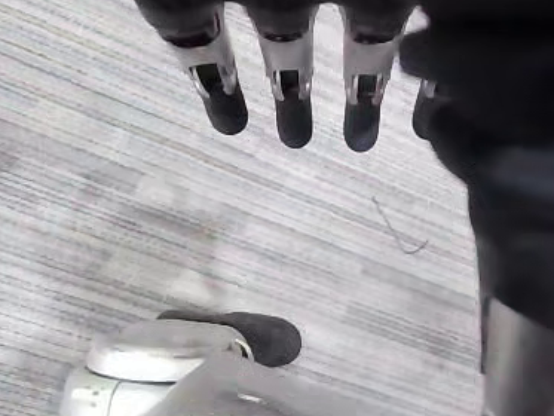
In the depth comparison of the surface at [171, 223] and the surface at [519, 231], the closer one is the surface at [519, 231].
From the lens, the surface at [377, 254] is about 0.610 m away.
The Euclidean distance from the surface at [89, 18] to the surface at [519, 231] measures 0.667 m.
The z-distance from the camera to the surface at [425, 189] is 0.631 m.
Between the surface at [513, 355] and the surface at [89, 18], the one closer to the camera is the surface at [513, 355].
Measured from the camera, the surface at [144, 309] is 0.572 m away.
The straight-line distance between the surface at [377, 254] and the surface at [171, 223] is 0.275 m.
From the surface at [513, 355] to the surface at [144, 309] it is 0.544 m.
